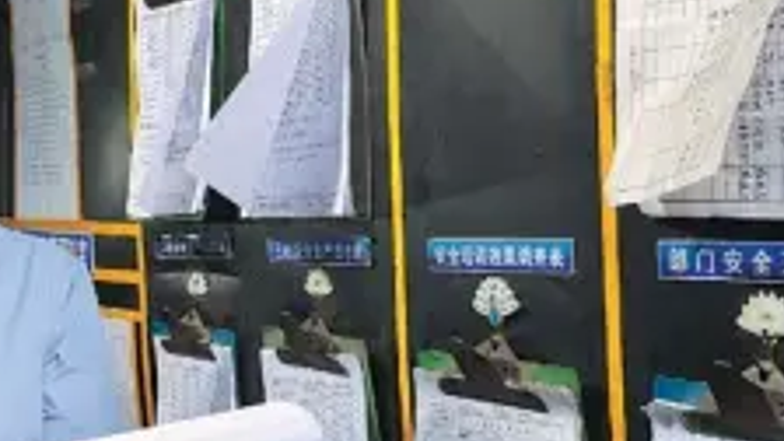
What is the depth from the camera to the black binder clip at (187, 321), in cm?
105.7
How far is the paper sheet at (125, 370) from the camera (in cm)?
108.2
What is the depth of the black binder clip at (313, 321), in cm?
98.6
